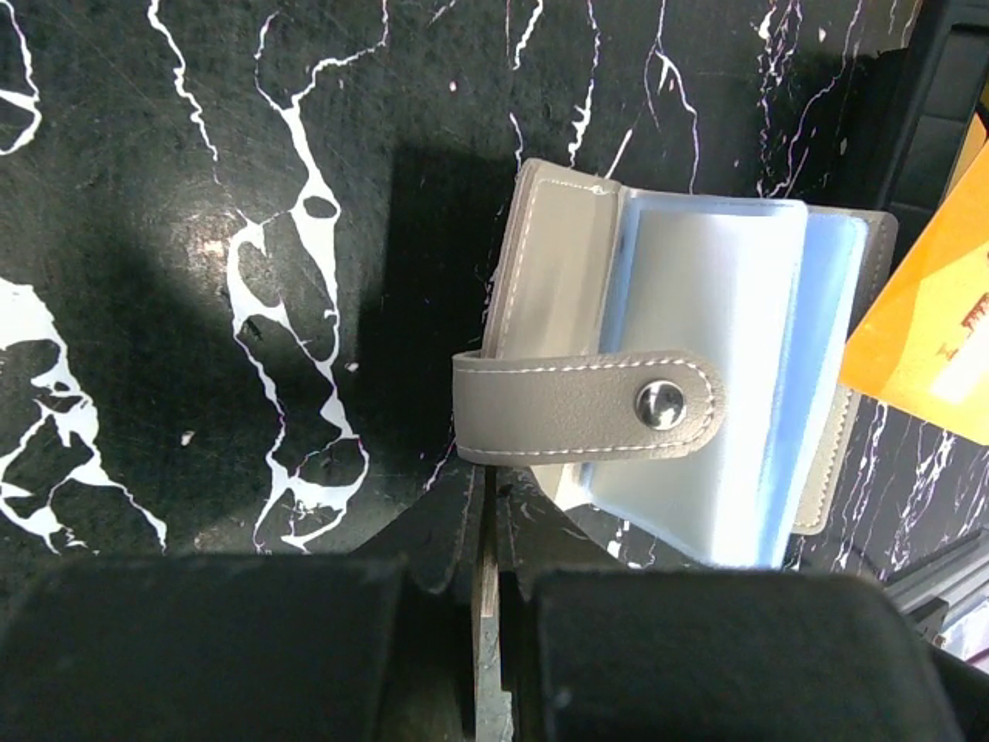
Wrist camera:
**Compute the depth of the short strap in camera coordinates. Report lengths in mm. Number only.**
117

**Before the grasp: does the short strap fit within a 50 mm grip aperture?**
Yes.

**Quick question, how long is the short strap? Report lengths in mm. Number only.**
52

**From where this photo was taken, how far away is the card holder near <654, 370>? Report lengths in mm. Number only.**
114

